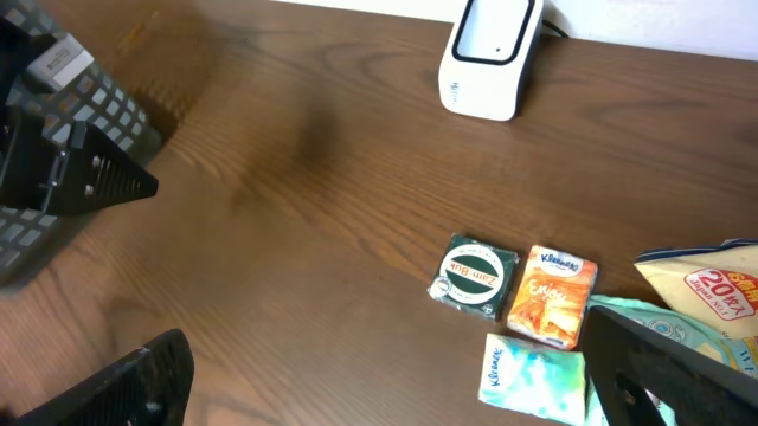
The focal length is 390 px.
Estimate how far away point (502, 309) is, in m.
0.335
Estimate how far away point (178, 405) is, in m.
0.088
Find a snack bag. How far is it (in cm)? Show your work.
Position in the image: (546, 315)
Edge pixels: (538, 340), (567, 255)
Apparent size = sqrt((567 - 538)^2 + (340 - 255)^2) = 90 px
Actual size: about 7.5 cm
Depth = focal length * actual size / apparent size = 390 * 7.5 / 90 = 32.5 cm
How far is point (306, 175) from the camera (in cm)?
49.2
